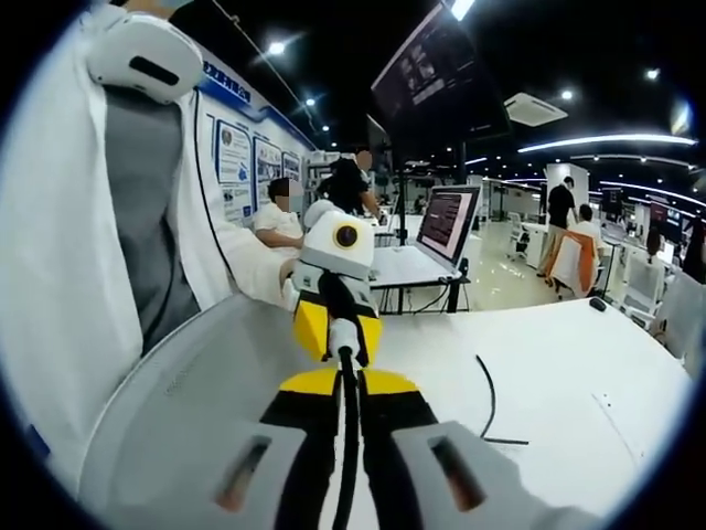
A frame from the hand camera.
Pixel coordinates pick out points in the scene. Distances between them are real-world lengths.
[INFO] point 402,337 distance from point 249,347: 39.7 centimetres
[INFO] lens-to-point 402,337 distance: 57.0 centimetres
[INFO] 3D distance between point 180,417 and point 265,166: 299.3 centimetres
[INFO] point 180,417/point 500,226 farther from lens: point 500,226
